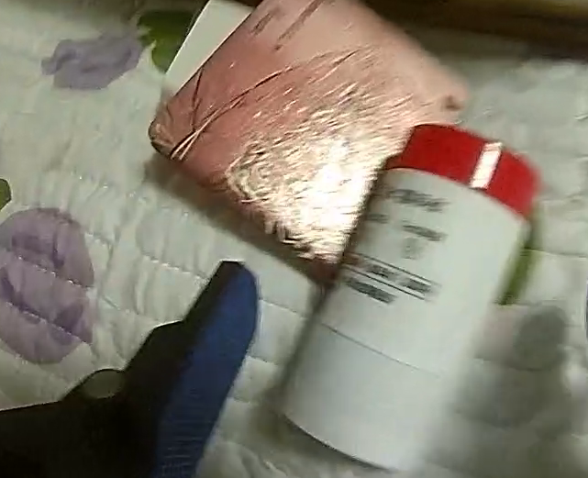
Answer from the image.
Please report how much more distance separates the camera from the spot at x=339, y=380 than from the spot at x=150, y=412.
Answer:
I'd say 1.5 inches.
whats closer to the camera the spot at x=544, y=295 or the spot at x=104, y=436
Answer:
The spot at x=104, y=436 is closer.
How much larger is the depth of the spot at x=16, y=258 than that of the spot at x=578, y=416?
Answer:
1.8 inches behind.
